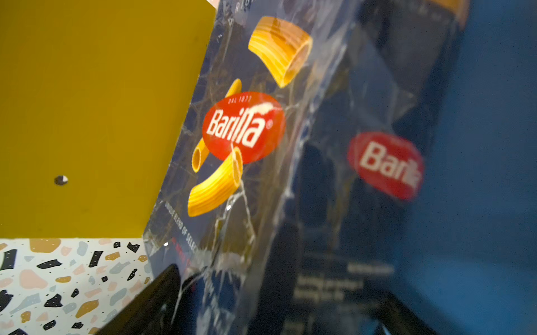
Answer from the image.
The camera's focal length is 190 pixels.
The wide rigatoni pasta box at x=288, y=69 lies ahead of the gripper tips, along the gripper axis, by 2.2 cm.
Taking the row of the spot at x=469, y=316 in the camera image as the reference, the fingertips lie above it.
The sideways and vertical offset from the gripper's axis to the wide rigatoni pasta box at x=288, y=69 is 1.1 cm to the right and 8.6 cm up.
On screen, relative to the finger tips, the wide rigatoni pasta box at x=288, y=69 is higher.
